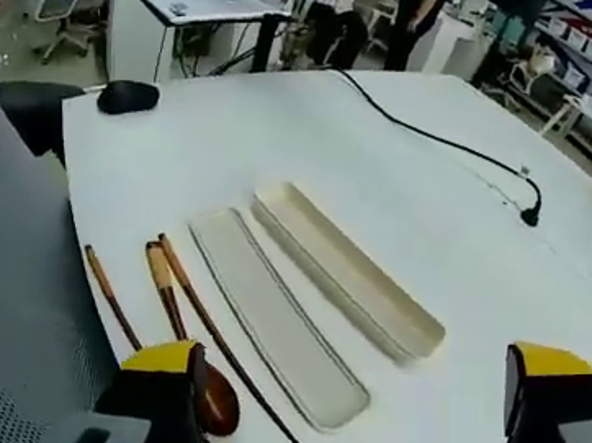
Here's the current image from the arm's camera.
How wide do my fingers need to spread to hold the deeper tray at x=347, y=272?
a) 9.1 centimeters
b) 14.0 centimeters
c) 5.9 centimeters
c
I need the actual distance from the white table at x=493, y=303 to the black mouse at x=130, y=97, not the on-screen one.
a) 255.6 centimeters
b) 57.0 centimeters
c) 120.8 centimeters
b
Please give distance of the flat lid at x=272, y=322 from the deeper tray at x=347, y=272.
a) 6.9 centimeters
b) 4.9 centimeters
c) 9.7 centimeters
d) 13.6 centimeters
c
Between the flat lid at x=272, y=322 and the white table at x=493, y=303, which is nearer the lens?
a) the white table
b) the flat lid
b
